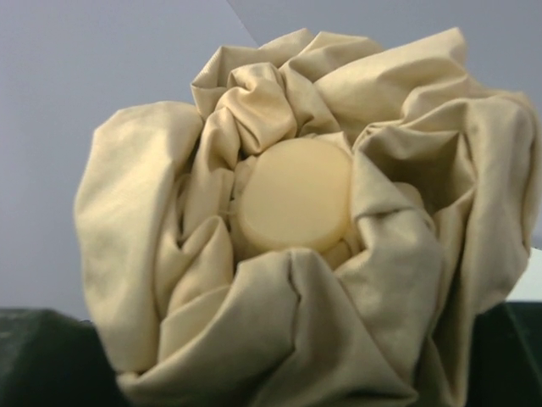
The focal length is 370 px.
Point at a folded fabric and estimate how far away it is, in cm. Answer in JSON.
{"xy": [409, 280], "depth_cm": 6.6}
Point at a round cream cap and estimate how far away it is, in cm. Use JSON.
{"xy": [295, 195], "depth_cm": 8.1}
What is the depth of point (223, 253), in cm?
7.5
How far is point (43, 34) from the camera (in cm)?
58.1
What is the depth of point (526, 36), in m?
0.359
